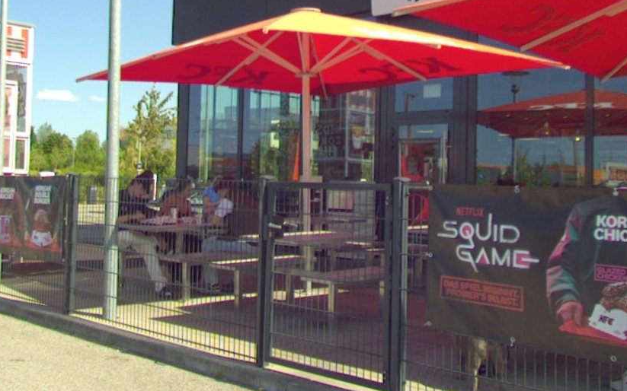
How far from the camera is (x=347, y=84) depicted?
419 inches

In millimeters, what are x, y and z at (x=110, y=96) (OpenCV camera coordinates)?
(-1823, -865, 6646)

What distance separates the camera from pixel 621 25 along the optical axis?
281 inches

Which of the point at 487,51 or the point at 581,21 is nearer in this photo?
the point at 581,21

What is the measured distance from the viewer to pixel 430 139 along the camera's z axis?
61.2 ft

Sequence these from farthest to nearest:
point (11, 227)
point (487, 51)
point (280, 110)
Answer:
point (280, 110), point (487, 51), point (11, 227)

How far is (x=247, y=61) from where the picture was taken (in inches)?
371

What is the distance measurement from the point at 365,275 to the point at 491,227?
21.2 ft

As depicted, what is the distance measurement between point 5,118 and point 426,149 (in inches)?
438

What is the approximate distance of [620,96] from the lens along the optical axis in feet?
44.3

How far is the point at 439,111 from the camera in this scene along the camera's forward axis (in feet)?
39.7

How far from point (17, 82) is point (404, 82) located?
21.7 ft

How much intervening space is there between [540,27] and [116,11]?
147 inches

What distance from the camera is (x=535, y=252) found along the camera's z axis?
157 inches

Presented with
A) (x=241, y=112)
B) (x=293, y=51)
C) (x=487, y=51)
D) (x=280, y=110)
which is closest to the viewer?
(x=487, y=51)

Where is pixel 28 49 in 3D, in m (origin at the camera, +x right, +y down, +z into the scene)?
(-4.72, -2.34, 12.02)

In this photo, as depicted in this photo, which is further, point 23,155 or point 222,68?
point 23,155

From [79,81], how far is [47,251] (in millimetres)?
2589

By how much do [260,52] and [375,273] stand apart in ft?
11.6

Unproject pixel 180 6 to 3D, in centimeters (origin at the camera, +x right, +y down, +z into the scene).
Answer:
(-279, -388, 1559)

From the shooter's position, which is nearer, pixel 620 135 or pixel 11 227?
pixel 11 227

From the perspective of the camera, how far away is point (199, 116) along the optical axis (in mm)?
73763

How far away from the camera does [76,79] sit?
346 inches
